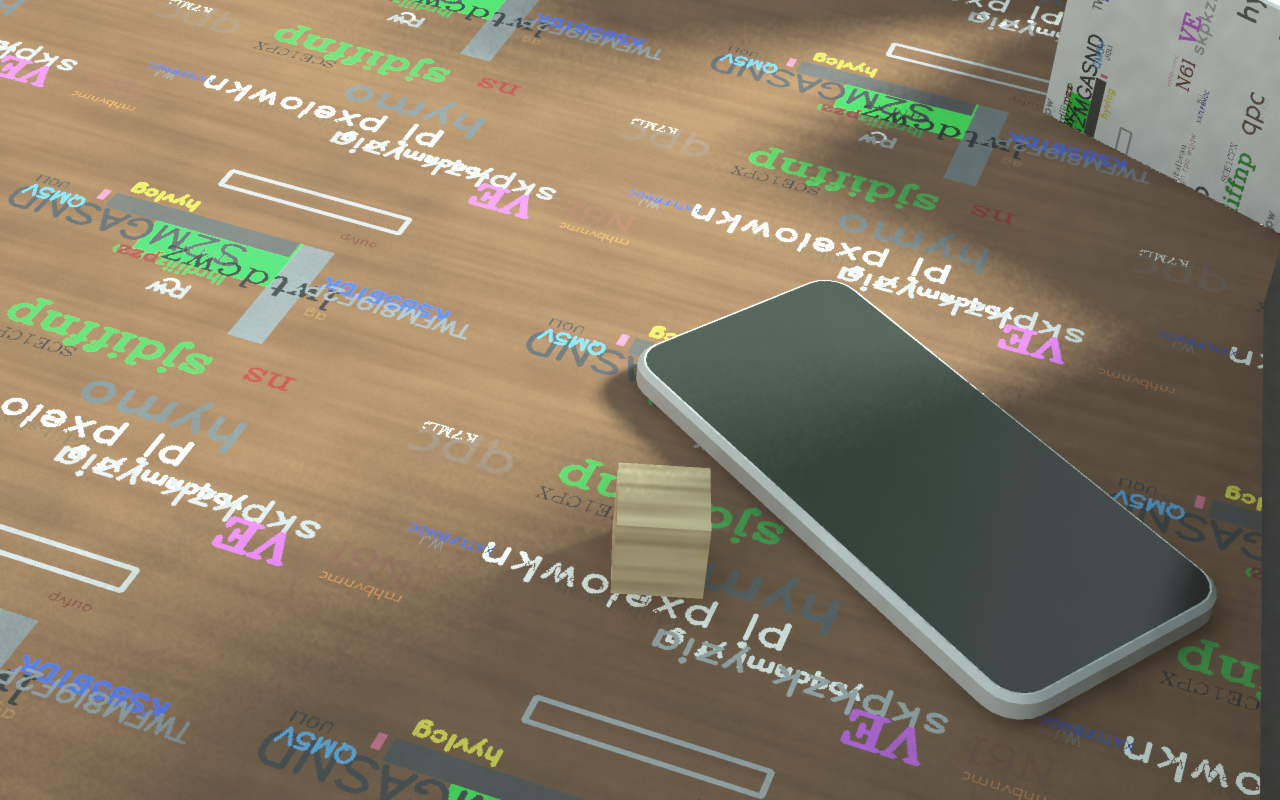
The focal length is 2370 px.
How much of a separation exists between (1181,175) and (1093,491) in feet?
0.521

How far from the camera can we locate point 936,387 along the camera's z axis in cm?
61.1

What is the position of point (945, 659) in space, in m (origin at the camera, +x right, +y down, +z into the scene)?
(0.070, 0.059, 0.540)

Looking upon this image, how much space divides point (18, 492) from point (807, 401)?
196 mm

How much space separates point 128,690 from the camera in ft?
1.711

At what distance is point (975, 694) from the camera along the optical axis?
1.756ft

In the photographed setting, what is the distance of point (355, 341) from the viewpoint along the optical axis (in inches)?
24.47

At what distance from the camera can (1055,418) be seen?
61.8 cm

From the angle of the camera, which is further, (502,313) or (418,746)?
(502,313)

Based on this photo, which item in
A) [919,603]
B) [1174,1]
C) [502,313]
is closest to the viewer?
[919,603]

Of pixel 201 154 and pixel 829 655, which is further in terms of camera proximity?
pixel 201 154

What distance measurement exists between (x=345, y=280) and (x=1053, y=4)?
10.97 inches

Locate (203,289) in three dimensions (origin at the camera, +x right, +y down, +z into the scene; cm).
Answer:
(-11.7, -3.0, 63.4)

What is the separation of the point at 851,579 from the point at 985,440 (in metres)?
0.060

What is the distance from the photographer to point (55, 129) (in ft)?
2.253

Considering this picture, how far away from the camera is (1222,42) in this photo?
675mm

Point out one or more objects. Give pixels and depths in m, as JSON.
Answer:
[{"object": "cube", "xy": [661, 530], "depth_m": 0.543}]

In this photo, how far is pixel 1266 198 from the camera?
27.10 inches
